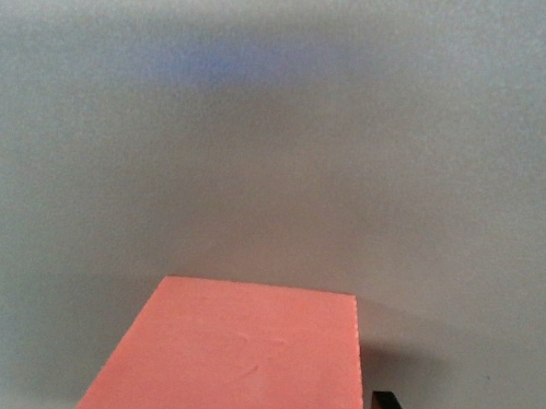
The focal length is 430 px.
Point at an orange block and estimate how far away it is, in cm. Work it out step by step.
Pixel: (224, 402)
Endpoints: (86, 393), (361, 393)
Size in the image = 361 - 86 = 275 px
Physical size: about 6.2 cm
Depth = focal length * physical size / size in the image = 430 * 6.2 / 275 = 9.7 cm
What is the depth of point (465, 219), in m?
0.11
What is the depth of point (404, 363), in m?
0.14
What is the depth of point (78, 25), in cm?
10.3
